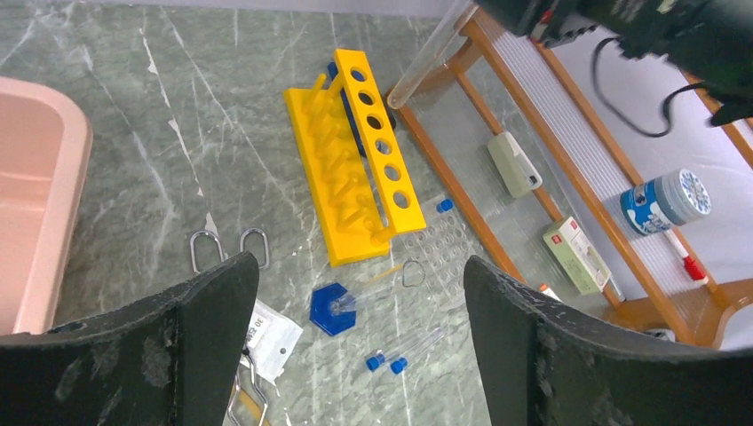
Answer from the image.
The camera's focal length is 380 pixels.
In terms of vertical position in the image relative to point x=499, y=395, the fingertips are further up.
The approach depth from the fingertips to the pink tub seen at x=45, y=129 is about 11.9 centimetres.
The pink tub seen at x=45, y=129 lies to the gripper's left.
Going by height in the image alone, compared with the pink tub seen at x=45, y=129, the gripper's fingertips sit lower.
